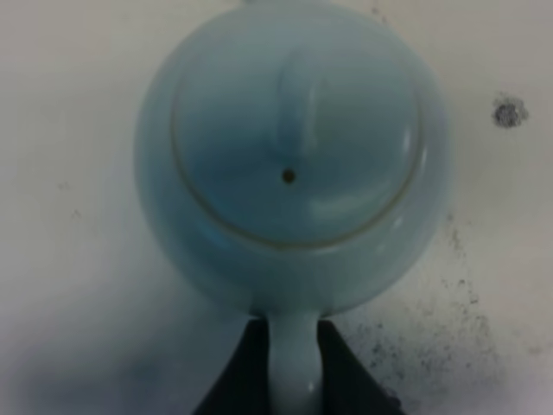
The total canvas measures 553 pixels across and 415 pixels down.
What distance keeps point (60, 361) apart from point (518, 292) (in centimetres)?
14.7

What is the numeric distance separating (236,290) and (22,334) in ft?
0.224

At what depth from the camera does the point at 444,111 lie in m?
0.177

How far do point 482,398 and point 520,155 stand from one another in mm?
80

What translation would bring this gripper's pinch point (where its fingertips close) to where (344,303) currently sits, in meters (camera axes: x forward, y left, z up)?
(0.043, -0.017, 0.001)

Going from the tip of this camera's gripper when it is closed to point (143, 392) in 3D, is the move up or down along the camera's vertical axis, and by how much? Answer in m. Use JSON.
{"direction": "down", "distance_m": 0.026}

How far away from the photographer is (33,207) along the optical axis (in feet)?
0.559

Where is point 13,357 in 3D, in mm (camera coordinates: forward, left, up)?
(165, 84, -45)

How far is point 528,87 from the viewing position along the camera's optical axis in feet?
0.590

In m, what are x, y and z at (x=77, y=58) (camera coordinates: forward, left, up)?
(0.176, 0.068, 0.051)

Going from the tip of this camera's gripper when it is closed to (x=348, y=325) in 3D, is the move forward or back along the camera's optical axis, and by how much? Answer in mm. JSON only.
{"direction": "forward", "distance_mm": 45}

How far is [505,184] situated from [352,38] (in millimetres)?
70

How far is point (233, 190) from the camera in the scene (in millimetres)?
167

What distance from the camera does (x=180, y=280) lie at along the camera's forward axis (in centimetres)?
16.9

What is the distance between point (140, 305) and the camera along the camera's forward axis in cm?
16.8

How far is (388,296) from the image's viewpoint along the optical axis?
17.0 centimetres

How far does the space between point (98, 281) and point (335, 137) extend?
8.9 cm

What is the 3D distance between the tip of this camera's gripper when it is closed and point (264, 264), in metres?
0.043

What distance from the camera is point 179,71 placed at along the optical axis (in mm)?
175

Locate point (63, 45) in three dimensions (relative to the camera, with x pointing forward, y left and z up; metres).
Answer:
(0.177, 0.073, 0.055)

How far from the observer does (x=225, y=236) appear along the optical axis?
165 millimetres

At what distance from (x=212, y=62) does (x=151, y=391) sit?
0.107m
